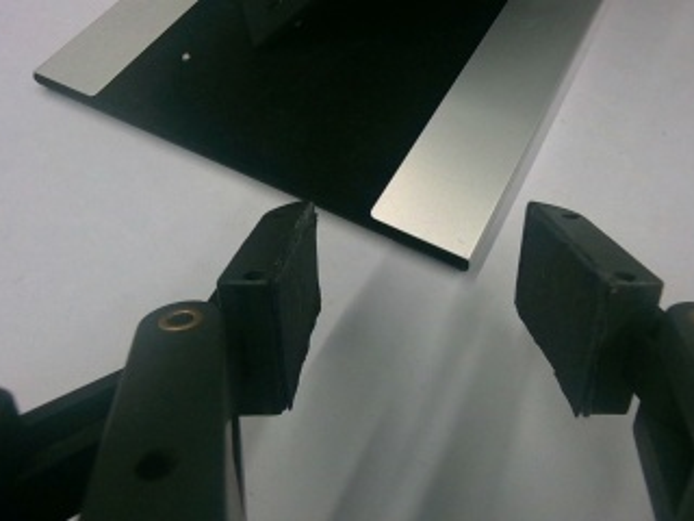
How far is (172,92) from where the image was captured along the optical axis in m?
0.16

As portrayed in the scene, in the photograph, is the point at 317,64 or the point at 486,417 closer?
the point at 486,417

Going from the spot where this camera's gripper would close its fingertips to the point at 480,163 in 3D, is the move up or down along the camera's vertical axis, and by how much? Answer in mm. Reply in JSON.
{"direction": "up", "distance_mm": 24}

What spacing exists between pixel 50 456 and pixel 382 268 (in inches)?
3.17

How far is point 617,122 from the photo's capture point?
0.14 metres

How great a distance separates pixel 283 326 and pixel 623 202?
10.4cm

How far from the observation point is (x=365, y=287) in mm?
122

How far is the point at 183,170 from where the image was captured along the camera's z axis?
14.8cm

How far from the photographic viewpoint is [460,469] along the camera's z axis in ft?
0.32

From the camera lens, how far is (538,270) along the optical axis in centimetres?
9.1

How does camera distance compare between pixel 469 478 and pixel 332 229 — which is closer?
pixel 469 478

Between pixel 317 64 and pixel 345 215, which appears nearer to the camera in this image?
pixel 345 215

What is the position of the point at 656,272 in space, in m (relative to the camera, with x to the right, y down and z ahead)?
(0.080, 0.003, 0.114)

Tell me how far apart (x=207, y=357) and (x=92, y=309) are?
82 millimetres

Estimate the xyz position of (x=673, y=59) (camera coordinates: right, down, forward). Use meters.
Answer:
(0.109, -0.067, 0.147)

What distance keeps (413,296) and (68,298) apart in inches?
3.57

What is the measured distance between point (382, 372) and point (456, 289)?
0.03 metres

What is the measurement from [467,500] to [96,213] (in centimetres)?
12.6

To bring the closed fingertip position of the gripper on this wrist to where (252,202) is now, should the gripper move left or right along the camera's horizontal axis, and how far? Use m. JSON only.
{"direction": "left", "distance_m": 0.042}

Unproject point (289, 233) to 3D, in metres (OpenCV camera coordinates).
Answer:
(-0.010, -0.005, 0.084)

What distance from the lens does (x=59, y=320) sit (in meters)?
0.13

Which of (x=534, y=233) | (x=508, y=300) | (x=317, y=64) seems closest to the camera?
(x=534, y=233)

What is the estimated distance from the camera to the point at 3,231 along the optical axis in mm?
144

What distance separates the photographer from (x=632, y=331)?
7.1 centimetres

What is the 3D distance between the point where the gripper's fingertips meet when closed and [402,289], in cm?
1.8

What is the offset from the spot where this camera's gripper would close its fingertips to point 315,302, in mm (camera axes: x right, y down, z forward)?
(-21, 13, -11)

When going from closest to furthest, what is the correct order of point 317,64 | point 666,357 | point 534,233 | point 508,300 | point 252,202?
point 666,357 → point 534,233 → point 508,300 → point 252,202 → point 317,64
